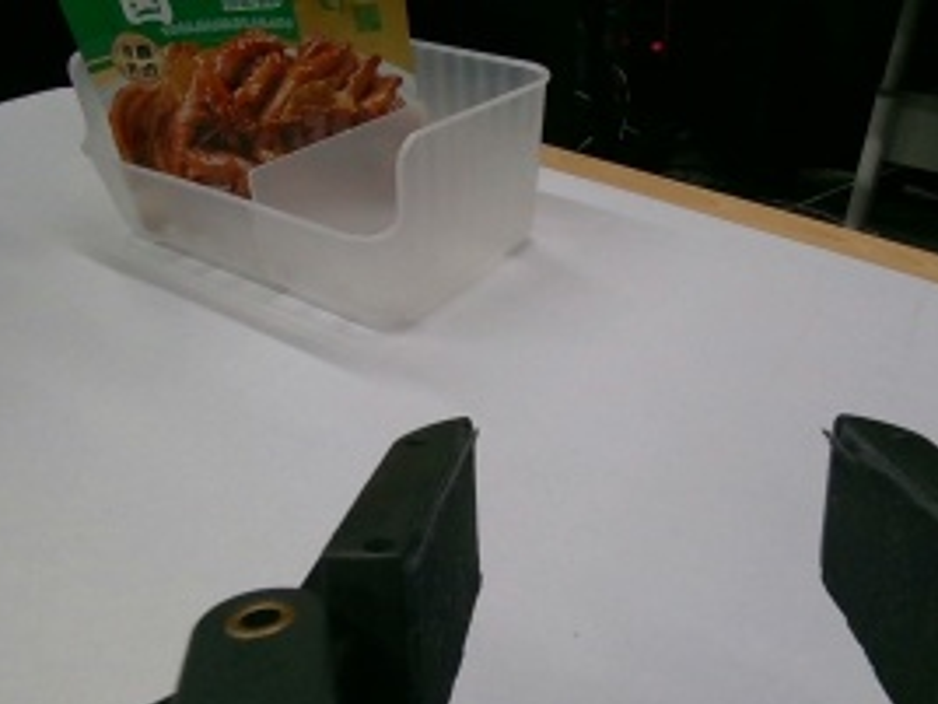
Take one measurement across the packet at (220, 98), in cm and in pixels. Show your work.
Real span ≈ 14.8 cm
Edges: (106, 98), (407, 98)
Apparent span = 407 - 106 = 301 px
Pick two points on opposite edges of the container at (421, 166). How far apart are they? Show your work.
Real span ≈ 23.3 cm
Edges: (115, 196), (538, 178)
Apparent span = √((538 - 115)² + (196 - 178)²) = 423 px
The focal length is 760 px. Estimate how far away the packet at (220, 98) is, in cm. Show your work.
Distance = focal length · real span / apparent span = 760 · 14.8 / 301 = 37.4 cm
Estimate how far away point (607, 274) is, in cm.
41.5
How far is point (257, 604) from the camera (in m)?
0.068
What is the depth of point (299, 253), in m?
0.361
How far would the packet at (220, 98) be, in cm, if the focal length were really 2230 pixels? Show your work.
Distance = focal length · real span / apparent span = 2230 · 14.8 / 301 = 109.6 cm
